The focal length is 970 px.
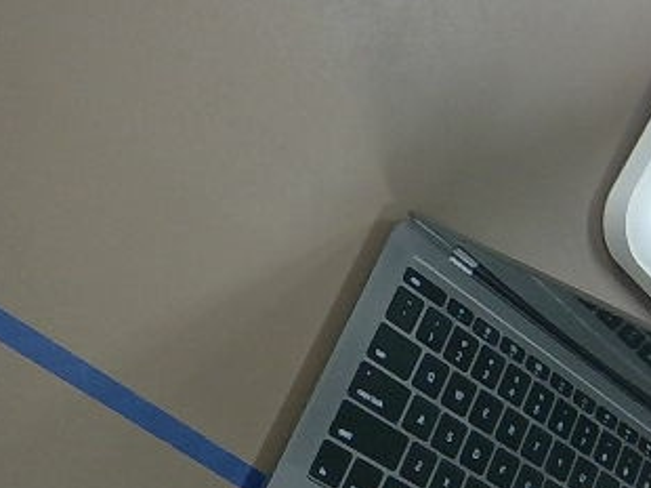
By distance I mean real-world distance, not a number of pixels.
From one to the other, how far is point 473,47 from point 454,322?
0.127 m

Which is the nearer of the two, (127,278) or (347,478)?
(127,278)

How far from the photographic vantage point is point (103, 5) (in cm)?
35.5

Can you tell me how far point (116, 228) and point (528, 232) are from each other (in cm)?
21.3

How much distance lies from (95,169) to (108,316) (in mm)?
55

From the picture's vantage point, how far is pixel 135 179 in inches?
14.37

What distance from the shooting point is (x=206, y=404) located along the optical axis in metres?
0.386

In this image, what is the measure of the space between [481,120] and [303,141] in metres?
0.099

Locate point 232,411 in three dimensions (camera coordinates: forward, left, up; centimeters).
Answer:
(39.2, 3.8, -6.8)

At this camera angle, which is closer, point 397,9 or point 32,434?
point 32,434

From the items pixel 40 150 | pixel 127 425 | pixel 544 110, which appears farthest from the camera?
pixel 544 110

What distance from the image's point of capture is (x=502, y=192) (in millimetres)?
470

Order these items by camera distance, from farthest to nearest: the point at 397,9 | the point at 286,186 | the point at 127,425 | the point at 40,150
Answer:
the point at 397,9 → the point at 286,186 → the point at 127,425 → the point at 40,150

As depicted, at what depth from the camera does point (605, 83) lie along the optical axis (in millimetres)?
507

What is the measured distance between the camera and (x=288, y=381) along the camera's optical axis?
16.04 inches

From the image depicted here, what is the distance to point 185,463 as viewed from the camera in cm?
38.1

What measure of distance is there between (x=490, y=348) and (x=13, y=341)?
0.224m

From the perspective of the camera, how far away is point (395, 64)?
43.2 cm

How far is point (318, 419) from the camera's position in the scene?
410 millimetres

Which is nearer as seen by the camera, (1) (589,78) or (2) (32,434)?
(2) (32,434)

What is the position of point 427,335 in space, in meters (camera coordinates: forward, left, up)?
(0.441, -0.045, -0.041)

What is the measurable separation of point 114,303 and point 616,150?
11.12 inches

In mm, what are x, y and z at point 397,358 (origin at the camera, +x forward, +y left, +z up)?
(431, -32, -50)
